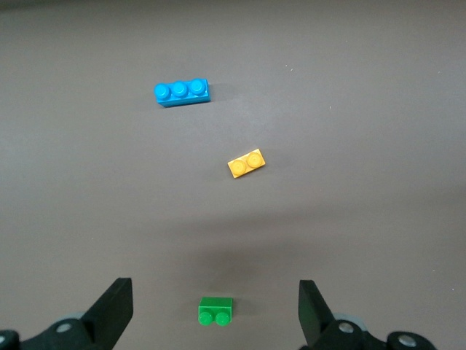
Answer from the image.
distance from the green brick at x=215, y=312 to the blue brick at x=181, y=92 is roughly 40.3cm
Along the camera's viewing axis, the blue brick at x=181, y=92 is 49.4cm out.
The breadth of the green brick at x=215, y=312 is about 6.3cm.
The camera sees the green brick at x=215, y=312 at a depth of 52.1cm.
